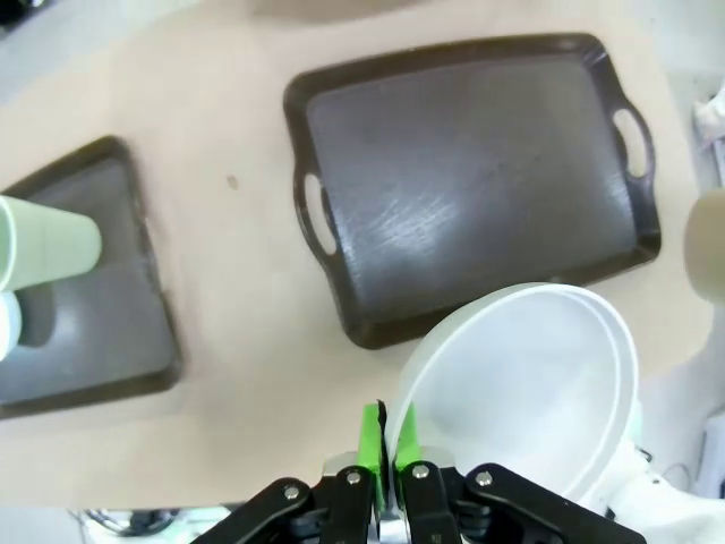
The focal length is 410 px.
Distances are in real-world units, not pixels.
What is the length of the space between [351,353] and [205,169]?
0.247m

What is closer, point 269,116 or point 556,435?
point 556,435

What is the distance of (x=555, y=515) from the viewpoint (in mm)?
79

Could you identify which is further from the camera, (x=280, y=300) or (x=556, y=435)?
(x=280, y=300)

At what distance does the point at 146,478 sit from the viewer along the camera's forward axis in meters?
0.410

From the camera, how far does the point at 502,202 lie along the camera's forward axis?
424 mm

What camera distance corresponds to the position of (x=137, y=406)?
40.2cm

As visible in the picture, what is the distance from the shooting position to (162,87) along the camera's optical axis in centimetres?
37.8

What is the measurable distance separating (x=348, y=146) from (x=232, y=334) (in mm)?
229

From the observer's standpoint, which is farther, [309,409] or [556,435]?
[309,409]

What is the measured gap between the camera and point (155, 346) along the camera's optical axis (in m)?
0.399

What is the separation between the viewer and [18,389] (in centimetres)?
36.5

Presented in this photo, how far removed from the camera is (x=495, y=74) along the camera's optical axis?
418 mm

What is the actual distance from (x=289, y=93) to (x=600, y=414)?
1.297 ft

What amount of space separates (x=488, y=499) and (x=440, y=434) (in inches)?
2.91

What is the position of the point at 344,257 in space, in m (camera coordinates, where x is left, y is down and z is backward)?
(0.010, -0.024, -0.420)

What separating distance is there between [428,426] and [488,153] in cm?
34.8

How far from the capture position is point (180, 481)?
0.416 metres

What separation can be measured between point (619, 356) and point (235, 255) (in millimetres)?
353

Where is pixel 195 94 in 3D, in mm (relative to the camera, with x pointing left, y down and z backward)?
(170, -198, -385)

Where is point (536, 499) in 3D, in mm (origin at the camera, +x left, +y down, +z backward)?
(-45, 54, -86)
